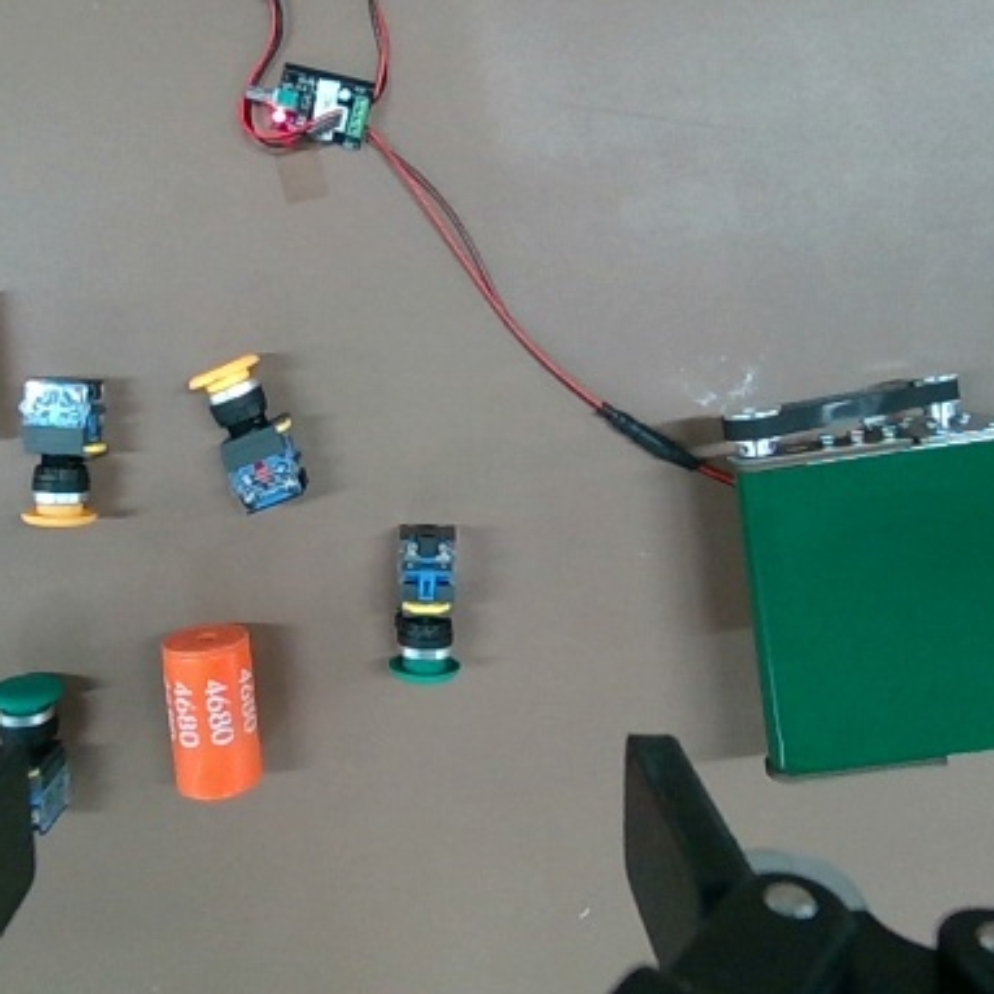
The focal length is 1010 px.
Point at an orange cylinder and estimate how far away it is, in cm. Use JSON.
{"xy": [214, 735], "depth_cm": 51.6}
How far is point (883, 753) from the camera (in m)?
0.473
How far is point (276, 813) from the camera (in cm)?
56.5
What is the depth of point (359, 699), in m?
0.557
